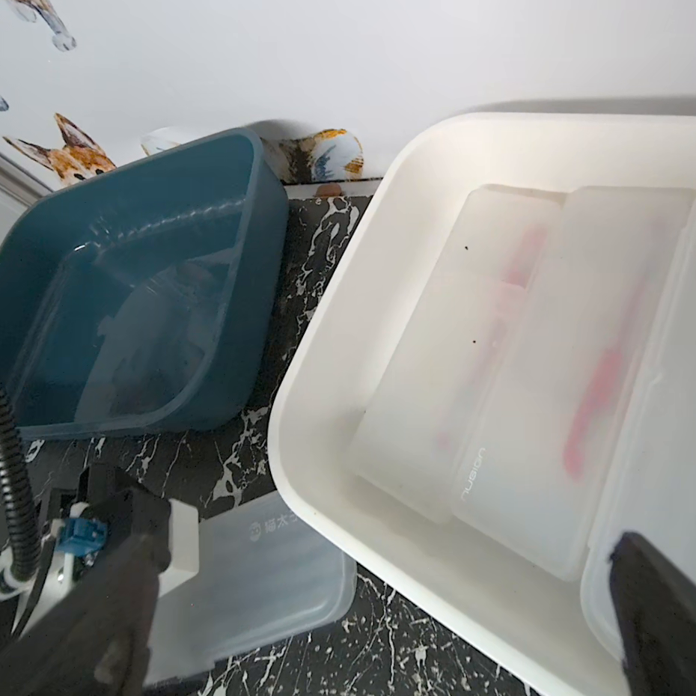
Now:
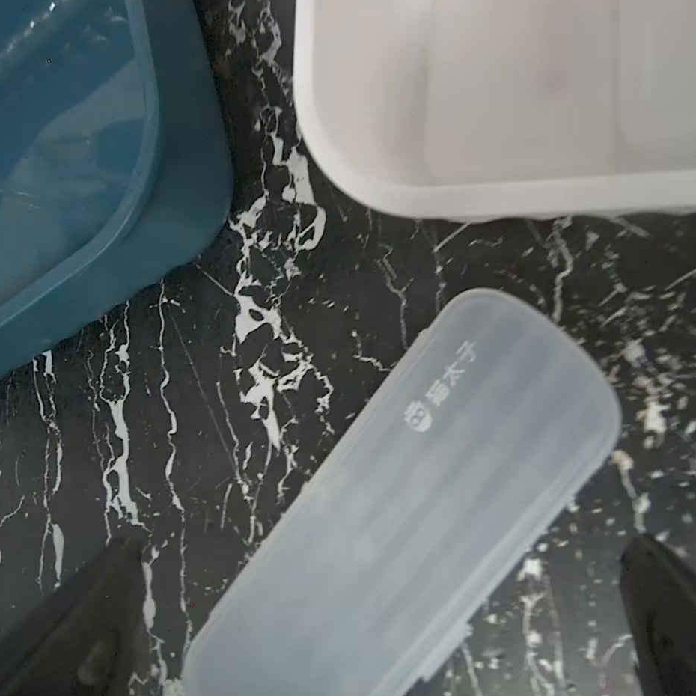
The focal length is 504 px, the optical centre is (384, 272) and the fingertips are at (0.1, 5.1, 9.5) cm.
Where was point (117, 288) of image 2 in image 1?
[158, 430]
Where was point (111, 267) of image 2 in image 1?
[155, 425]
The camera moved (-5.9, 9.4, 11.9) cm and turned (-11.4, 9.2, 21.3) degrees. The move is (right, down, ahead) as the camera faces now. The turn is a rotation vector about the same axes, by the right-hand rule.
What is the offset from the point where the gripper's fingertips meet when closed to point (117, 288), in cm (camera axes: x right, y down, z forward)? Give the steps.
Match in image 1: (158, 430)
Lens distortion: small, but non-square pixels can throw off triangulation
Depth by eye ≈ 24.5 cm
Right of the camera = (x - centre x) * depth / focal length = (117 - 384) * 24.5 / 504 = -13.0 cm
Down from the camera = (y - centre y) * depth / focal length = (288 - 272) * 24.5 / 504 = 0.8 cm
From the fingertips = (right, down, depth) - fingertips = (-13.0, 0.8, 24.5) - (0.1, 5.1, 9.5) = (-13.1, -4.3, 15.0) cm
Would the fingertips close on that exact spot? no
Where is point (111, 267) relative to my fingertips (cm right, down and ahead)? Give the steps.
Match in image 1: (155, 425)
Lens distortion: small, but non-square pixels can throw off triangulation
Depth by eye ≈ 21.8 cm
Right of the camera = (x - centre x) * depth / focal length = (111 - 384) * 21.8 / 504 = -11.8 cm
Down from the camera = (y - centre y) * depth / focal length = (267 - 272) * 21.8 / 504 = -0.2 cm
From the fingertips = (right, down, depth) - fingertips = (-11.8, -0.2, 21.8) - (0.1, 5.1, 9.5) = (-11.9, -5.3, 12.3) cm
Would the fingertips close on that exact spot? no
